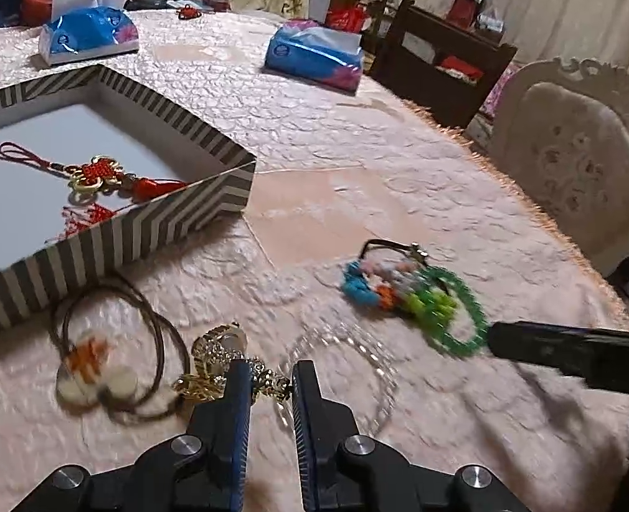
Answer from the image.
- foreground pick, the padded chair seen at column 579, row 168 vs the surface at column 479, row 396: The surface at column 479, row 396.
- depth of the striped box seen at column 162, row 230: 19.0 centimeters.
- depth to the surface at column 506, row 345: 17.9 centimeters.
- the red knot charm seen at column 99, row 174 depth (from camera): 22.0 centimeters.
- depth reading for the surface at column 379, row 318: 21.3 centimeters.
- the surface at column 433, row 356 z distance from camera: 20.4 centimeters.
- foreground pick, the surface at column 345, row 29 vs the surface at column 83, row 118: The surface at column 83, row 118.
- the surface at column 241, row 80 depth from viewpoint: 43.3 centimeters.
